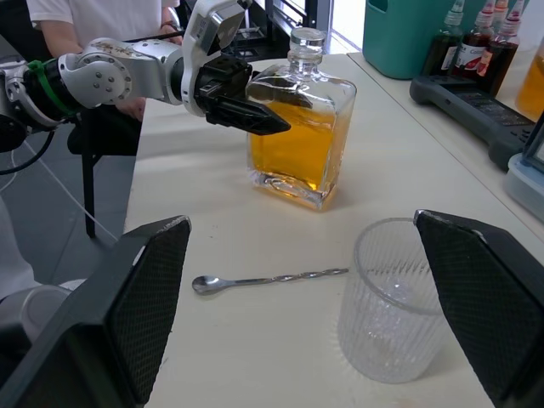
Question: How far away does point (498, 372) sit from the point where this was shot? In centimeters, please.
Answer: 6.7 centimeters.

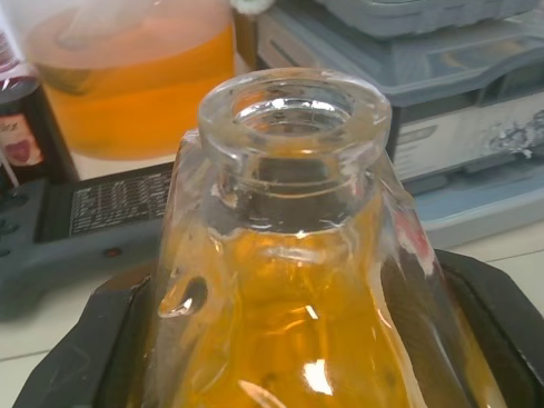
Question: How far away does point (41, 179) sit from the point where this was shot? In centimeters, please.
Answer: 26.9 centimeters.

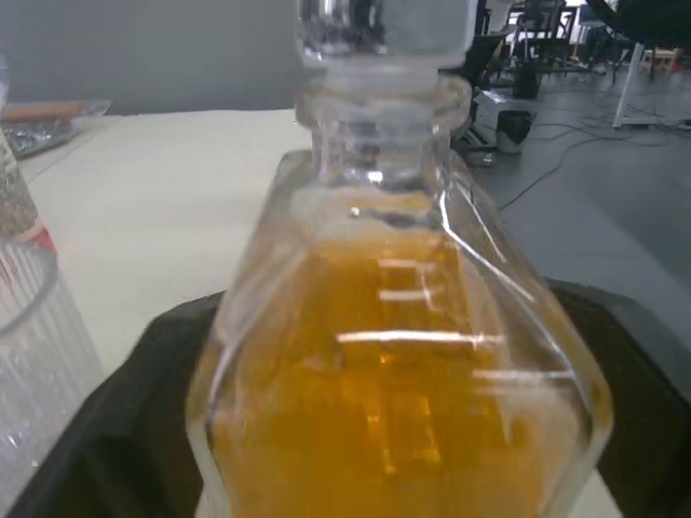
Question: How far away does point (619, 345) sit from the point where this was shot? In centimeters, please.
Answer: 6.7 centimeters.

